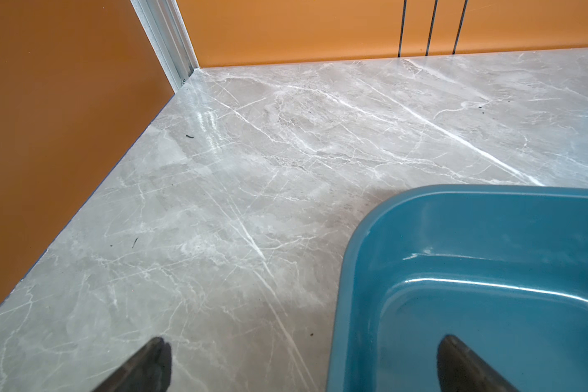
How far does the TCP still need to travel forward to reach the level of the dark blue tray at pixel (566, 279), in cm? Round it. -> 5 cm or so.
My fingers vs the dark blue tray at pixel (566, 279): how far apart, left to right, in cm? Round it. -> Approximately 14 cm right.
